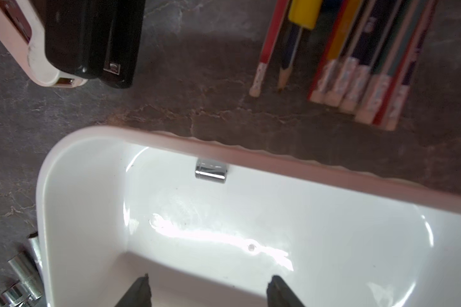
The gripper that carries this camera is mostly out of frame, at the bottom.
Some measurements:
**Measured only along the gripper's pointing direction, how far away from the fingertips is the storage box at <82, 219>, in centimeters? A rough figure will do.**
Approx. 6 centimeters.

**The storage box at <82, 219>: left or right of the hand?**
Left.

